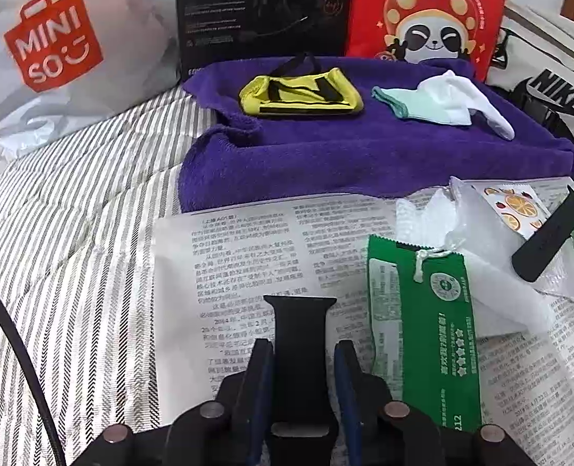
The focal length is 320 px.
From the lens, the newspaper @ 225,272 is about 14.6 centimetres away.
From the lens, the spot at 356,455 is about 5.8 centimetres away.
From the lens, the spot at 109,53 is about 24.4 centimetres away.
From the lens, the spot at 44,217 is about 18.8 centimetres away.
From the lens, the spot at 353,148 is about 17.0 centimetres away.
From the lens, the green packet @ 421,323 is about 11.8 centimetres away.
